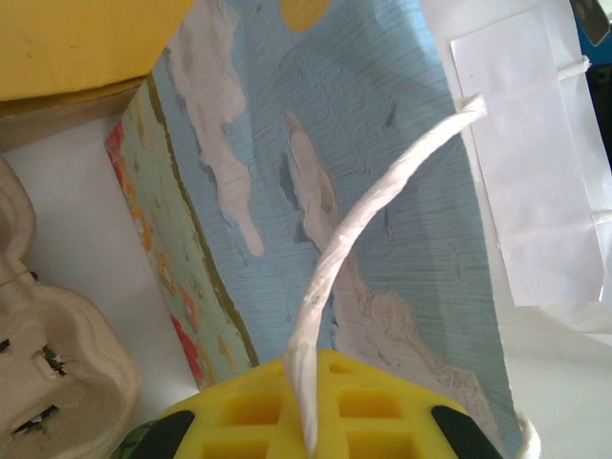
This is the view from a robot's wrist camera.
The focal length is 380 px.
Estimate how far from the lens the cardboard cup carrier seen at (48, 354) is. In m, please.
0.221 m
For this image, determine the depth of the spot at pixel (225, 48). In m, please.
0.134 m
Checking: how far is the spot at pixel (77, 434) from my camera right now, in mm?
204 mm
